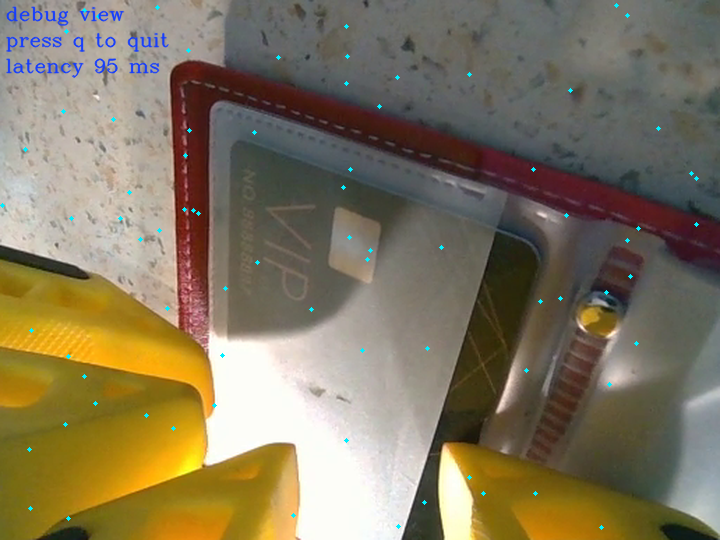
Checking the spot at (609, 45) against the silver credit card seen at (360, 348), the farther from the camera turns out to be the silver credit card seen at (360, 348).
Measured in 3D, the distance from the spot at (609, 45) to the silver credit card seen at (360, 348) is 59 millimetres.
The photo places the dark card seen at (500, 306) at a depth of 78 millimetres.
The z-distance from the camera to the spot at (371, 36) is 79 millimetres.
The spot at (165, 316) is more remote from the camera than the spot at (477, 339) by 58 millimetres.
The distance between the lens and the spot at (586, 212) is 69 millimetres.
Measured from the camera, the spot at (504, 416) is 85 millimetres away.
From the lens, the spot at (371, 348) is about 94 millimetres away.
